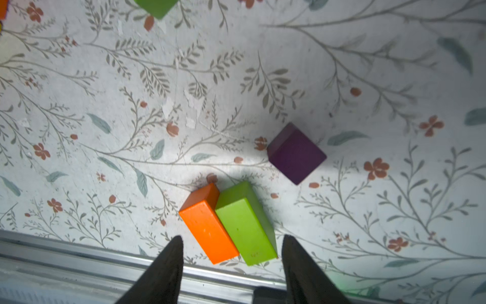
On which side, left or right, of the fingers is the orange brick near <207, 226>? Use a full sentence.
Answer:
Measured against the claw, the orange brick near <207, 226> lies left.
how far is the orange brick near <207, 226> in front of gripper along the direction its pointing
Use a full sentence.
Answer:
Along the gripper's pointing direction, the orange brick near <207, 226> lies ahead of the fingertips by 4.0 cm.
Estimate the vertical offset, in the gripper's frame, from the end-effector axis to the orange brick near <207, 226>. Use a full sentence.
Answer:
In the gripper's own frame, the vertical correction needed to align with the orange brick near <207, 226> is 3.3 cm down.
